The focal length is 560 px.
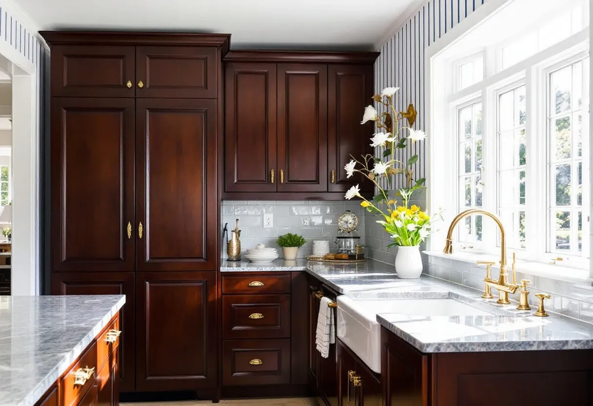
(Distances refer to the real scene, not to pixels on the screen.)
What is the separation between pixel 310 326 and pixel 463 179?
1362 millimetres

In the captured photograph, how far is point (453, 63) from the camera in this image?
3.16m

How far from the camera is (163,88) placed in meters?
3.75

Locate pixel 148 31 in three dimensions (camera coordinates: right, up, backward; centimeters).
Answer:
(-101, 116, -380)

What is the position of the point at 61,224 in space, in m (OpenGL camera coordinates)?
(-1.54, -0.14, -3.69)

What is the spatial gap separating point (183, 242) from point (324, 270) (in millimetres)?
971

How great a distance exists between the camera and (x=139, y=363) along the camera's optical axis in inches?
145

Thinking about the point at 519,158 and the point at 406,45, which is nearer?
the point at 519,158

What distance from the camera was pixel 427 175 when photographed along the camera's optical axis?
3217 millimetres

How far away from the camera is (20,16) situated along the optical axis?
11.3 feet

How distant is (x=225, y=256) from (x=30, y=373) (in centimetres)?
309

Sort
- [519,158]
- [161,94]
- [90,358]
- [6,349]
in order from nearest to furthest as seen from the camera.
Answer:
[6,349] < [90,358] < [519,158] < [161,94]

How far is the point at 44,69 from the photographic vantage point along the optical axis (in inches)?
157

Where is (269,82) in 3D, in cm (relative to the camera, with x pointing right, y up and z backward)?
(-20, 87, -407)

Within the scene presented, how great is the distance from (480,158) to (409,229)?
528 mm

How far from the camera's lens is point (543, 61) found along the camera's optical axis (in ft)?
7.75

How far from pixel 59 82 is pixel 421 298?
2706 millimetres

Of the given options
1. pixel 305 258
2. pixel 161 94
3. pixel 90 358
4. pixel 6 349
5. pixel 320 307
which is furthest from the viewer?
pixel 305 258

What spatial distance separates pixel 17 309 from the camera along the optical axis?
83.7 inches

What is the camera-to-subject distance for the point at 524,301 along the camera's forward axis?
2070 millimetres

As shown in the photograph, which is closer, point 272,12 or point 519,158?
point 519,158

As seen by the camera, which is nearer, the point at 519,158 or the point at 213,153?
the point at 519,158

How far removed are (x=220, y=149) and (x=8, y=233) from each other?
5292 mm
